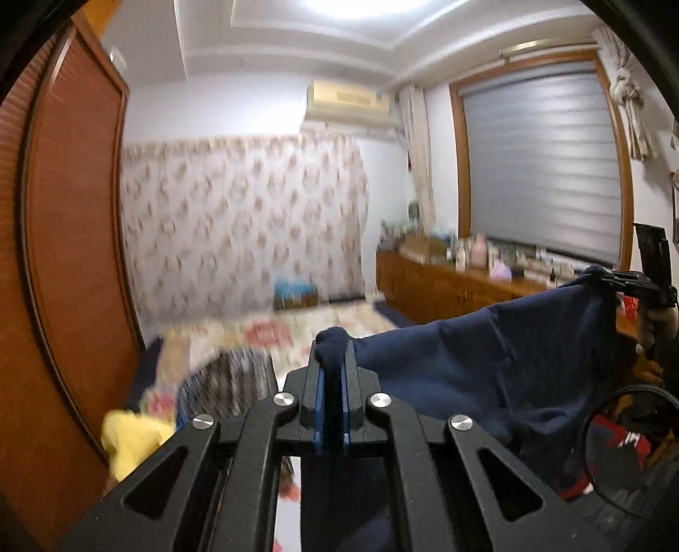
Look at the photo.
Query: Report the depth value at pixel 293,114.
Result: Looks like 1.875 meters.
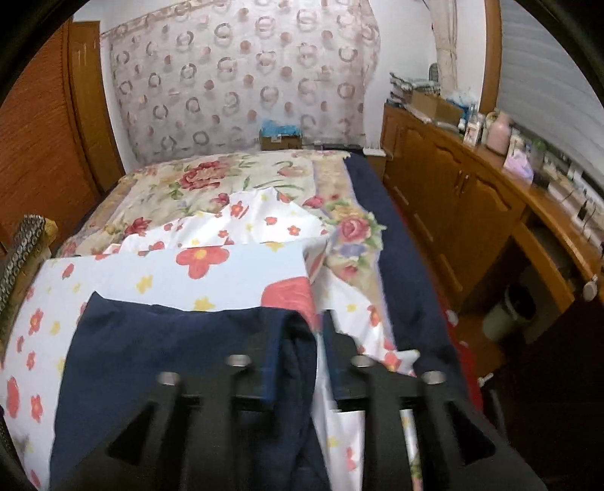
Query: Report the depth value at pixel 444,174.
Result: Looks like 1.038 meters.
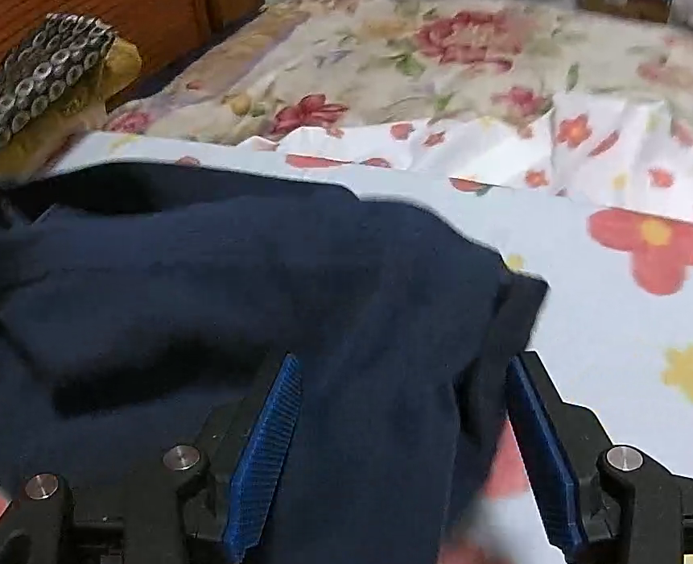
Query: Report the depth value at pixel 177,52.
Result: Looks like 1.148 meters.
